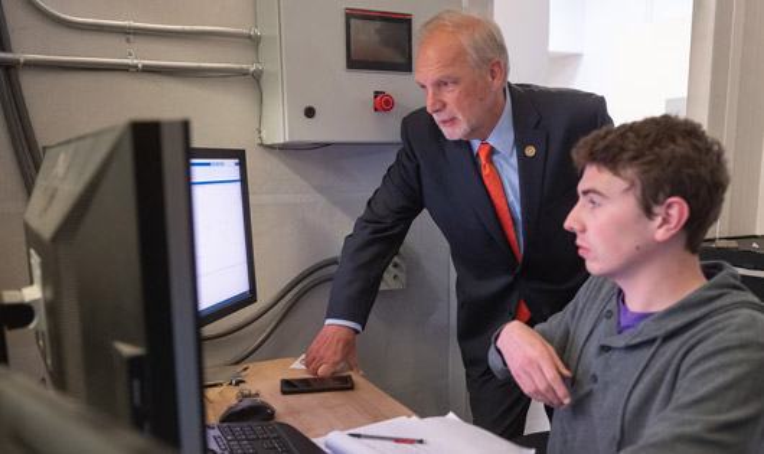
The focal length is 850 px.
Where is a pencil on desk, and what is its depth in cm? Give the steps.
Location: (389, 438)
Edges: (348, 434), (423, 441)
Apparent size = √((423 − 348)² + (441 − 434)²) = 75 px
Real size ≈ 12.7 cm
Depth = focal length × real size ÷ apparent size = 850 × 12.7 ÷ 75 = 143.9 cm
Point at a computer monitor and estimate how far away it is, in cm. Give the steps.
Location: (222, 232)
Edges: (218, 149), (225, 314)
Apparent size = √((225 − 218)² + (314 − 149)²) = 165 px
Real size ≈ 34.3 cm
Depth = focal length × real size ÷ apparent size = 850 × 34.3 ÷ 165 = 176.7 cm
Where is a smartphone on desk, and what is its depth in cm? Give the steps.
Location: (317, 384)
Edges: (281, 386), (352, 381)
Apparent size = √((352 − 281)² + (386 − 381)²) = 71 px
Real size ≈ 14.5 cm
Depth = focal length × real size ÷ apparent size = 850 × 14.5 ÷ 71 = 173.6 cm
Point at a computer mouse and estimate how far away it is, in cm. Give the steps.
Location: (248, 411)
Edges: (221, 415), (274, 410)
Apparent size = √((274 − 221)² + (415 − 410)²) = 53 px
Real size ≈ 9.8 cm
Depth = focal length × real size ÷ apparent size = 850 × 9.8 ÷ 53 = 157.2 cm
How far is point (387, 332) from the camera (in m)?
2.28
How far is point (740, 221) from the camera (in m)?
2.47
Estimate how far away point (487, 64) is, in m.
1.85
